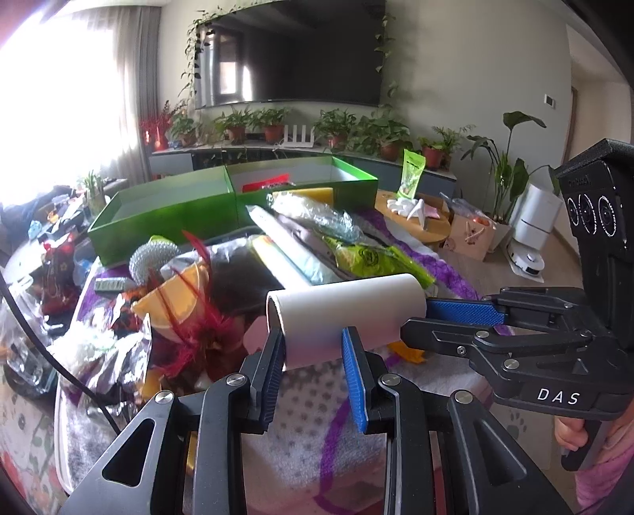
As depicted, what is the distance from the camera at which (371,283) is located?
0.465 feet

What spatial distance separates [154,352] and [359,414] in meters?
0.183

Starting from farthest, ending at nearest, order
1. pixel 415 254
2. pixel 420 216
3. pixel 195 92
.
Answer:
pixel 195 92 → pixel 420 216 → pixel 415 254

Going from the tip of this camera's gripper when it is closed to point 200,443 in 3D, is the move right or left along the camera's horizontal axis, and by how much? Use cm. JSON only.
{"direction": "left", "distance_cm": 3.1}

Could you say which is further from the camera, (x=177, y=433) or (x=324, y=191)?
(x=324, y=191)

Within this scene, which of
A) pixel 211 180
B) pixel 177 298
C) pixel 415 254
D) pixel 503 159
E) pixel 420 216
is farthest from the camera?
pixel 503 159

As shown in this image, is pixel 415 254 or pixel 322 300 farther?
pixel 415 254

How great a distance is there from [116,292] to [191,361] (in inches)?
6.16

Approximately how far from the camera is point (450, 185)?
1.302 m

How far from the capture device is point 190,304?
187 millimetres

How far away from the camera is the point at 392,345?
0.747 ft

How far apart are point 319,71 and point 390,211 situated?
4.394 feet

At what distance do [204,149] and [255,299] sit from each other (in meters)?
2.016

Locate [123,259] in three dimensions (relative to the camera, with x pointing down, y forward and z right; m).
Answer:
(-0.020, 0.323, -0.329)

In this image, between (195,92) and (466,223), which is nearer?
(466,223)

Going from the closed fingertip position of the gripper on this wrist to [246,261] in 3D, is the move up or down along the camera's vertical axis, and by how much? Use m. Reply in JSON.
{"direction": "up", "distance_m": 0.044}

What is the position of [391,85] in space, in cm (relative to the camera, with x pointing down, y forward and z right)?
(-122.2, 121.3, 50.2)

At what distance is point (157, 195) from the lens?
1.490 ft

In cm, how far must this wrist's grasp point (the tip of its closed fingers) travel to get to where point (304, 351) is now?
1.6

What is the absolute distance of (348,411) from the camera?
0.180 meters

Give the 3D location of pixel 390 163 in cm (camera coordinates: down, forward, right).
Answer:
(-66.3, 136.5, 46.7)

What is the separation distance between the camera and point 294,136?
1.599 m

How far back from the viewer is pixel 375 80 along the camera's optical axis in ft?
4.032

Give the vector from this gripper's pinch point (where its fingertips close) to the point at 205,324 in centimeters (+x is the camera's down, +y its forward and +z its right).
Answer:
(0.9, 5.3, -9.0)

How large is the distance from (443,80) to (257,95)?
1.393 m

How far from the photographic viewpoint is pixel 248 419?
0.066m

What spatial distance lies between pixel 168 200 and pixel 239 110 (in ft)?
5.540
